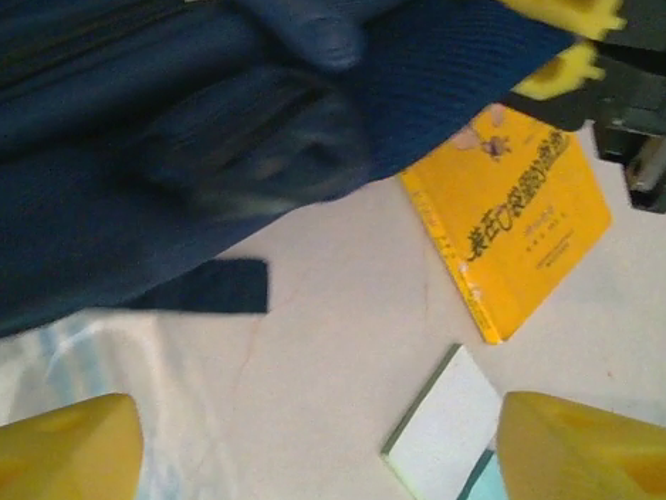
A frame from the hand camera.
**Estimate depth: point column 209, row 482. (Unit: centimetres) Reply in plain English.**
Roughly 23.2 cm from the viewpoint.

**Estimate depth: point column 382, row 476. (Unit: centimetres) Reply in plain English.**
Roughly 28.1 cm from the viewpoint.

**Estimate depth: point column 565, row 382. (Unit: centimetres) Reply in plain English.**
Roughly 36.8 cm from the viewpoint.

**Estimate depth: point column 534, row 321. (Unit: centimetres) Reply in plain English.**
Roughly 35.8 cm from the viewpoint.

